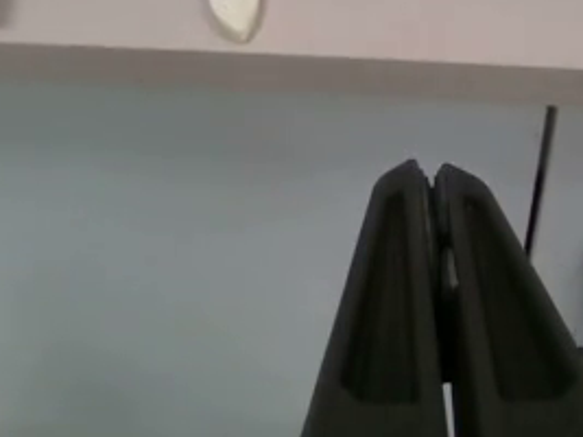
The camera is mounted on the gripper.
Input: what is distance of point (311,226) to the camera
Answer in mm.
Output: 370 mm
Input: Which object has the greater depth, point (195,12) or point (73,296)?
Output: point (73,296)
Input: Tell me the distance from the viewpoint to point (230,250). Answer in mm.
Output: 394 mm
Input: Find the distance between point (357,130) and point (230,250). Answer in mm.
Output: 111 mm
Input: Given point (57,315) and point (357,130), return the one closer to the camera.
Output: point (357,130)
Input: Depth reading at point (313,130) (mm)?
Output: 328 mm
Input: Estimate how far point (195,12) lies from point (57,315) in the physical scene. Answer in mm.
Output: 233 mm
